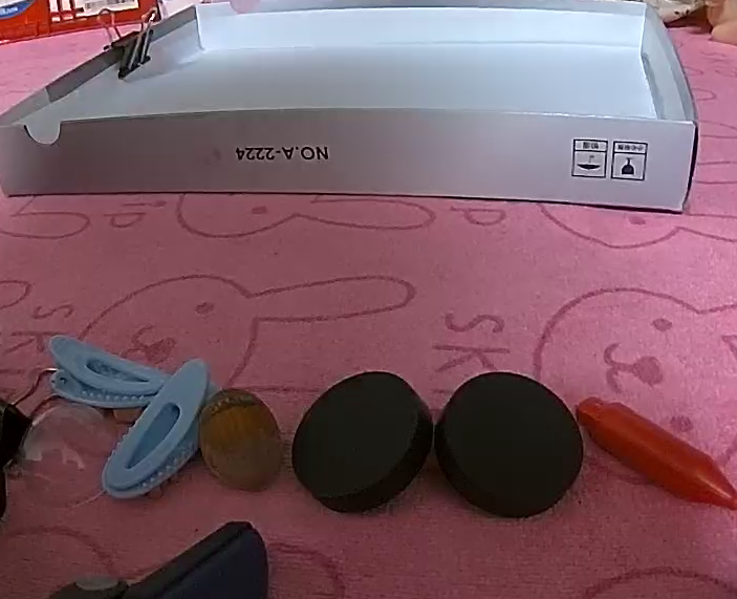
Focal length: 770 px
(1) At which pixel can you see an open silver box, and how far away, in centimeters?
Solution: [342, 157], 29.1 cm
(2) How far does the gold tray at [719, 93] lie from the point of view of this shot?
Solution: I can't find the gold tray in this picture.
